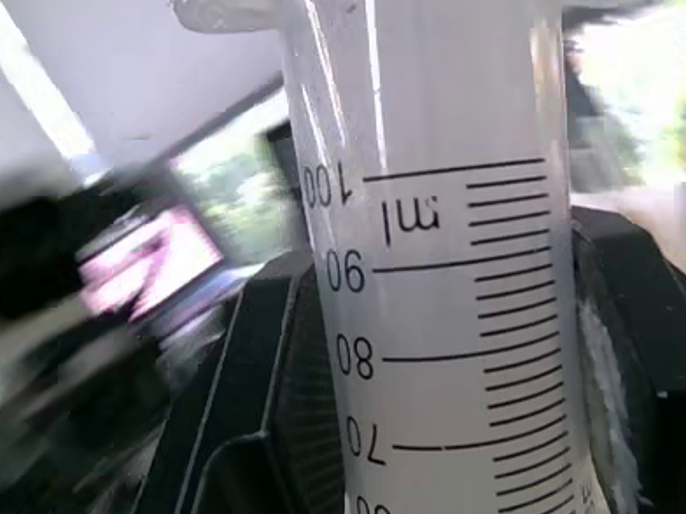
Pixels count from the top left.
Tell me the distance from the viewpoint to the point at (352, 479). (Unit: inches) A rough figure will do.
Around 3 inches.
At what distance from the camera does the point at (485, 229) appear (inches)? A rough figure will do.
Around 3 inches.
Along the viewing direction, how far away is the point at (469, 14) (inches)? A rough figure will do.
Around 3 inches.
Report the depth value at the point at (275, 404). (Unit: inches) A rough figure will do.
Around 3 inches.
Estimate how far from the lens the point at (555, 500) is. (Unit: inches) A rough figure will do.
Around 3 inches.
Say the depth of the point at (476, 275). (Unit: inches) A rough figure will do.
Around 3 inches.
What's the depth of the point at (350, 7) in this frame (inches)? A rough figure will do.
Around 3 inches.
